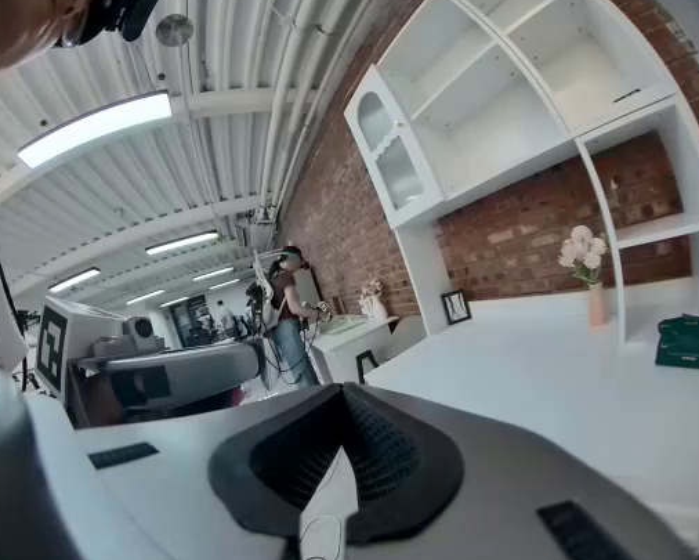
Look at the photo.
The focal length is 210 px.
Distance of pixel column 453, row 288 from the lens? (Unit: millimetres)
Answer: That's 1065 millimetres.
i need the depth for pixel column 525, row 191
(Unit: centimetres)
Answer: That's 62.2 centimetres.
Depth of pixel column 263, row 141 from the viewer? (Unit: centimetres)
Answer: Close to 208.4 centimetres.
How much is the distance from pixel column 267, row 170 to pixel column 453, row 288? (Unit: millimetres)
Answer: 2207 millimetres or so.
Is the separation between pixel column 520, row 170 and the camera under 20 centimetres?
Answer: no
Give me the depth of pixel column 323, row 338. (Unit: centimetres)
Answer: It's roughly 161.2 centimetres from the lens.
